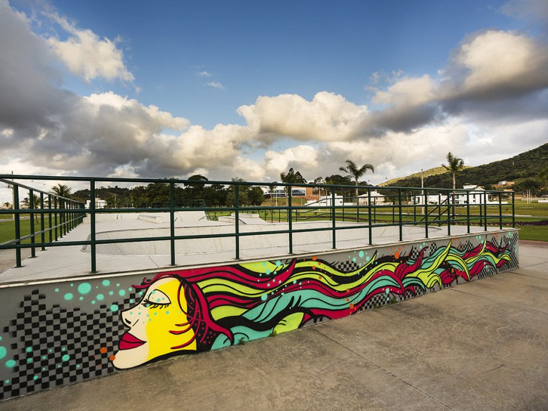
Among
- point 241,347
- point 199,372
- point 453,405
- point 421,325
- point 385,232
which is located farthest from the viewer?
point 385,232

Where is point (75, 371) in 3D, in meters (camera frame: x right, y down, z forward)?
(-2.07, 1.73, 3.09)

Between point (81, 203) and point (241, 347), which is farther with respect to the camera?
point (81, 203)

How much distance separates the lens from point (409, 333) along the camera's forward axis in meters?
4.34

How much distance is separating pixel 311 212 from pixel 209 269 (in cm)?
2258

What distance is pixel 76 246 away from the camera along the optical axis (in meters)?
6.02

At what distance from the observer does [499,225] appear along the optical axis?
937 cm

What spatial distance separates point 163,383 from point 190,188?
77255 mm

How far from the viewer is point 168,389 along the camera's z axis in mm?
2982

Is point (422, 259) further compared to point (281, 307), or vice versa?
point (422, 259)

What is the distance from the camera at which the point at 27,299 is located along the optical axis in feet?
9.61

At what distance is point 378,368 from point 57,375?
3404 millimetres

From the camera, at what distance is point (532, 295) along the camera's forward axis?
20.1ft

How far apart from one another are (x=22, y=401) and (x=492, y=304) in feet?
22.9

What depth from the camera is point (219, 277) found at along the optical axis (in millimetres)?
3856

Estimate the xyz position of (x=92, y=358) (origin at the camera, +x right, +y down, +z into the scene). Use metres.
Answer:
(-1.94, 1.64, 3.16)

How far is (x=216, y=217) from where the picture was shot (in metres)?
20.9

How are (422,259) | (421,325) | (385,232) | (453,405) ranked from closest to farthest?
1. (453,405)
2. (421,325)
3. (422,259)
4. (385,232)

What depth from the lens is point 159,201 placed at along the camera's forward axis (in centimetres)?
6236

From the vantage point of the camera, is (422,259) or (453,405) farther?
(422,259)

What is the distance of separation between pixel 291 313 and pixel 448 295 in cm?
374

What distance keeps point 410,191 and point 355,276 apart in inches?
127

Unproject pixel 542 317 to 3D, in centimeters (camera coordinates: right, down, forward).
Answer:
(431, 180, 492)
